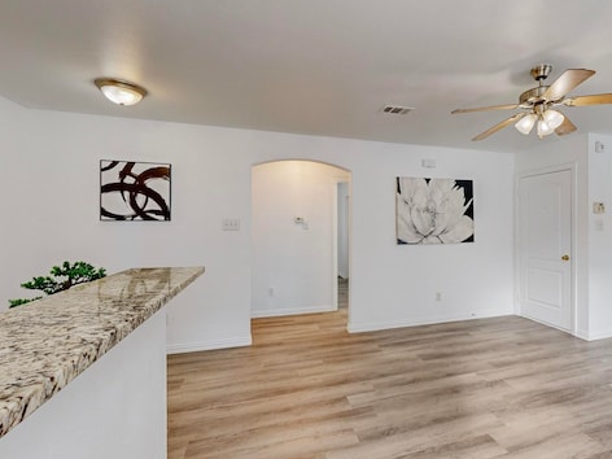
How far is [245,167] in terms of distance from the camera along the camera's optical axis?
3.45 m

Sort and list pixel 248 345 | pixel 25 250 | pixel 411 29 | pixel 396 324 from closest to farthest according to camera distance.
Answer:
pixel 411 29, pixel 25 250, pixel 248 345, pixel 396 324

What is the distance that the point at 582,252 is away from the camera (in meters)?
3.79

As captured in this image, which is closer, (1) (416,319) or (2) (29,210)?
(2) (29,210)

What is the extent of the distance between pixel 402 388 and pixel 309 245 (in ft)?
8.24

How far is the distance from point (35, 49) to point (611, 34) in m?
3.20

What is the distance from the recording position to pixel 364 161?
156 inches

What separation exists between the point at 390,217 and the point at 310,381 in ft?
7.27

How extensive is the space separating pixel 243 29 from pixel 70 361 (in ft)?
5.60

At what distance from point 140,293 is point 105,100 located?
236 cm

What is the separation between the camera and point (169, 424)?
2.15 metres

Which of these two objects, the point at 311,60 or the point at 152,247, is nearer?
the point at 311,60

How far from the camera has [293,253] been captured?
479cm

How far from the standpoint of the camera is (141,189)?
310 centimetres

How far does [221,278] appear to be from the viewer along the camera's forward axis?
3.40 metres

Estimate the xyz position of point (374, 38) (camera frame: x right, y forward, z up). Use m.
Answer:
(0.37, 1.78, 1.05)

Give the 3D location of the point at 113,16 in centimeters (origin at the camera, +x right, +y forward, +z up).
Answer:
(-96, 154, 106)

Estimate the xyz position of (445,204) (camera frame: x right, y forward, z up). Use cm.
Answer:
(179, 430, 33)

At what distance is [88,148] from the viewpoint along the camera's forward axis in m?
2.95

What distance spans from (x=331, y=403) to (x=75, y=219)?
2754mm

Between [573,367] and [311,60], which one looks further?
[573,367]

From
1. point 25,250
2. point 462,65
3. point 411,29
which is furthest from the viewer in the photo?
point 25,250

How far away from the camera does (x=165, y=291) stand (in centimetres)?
104
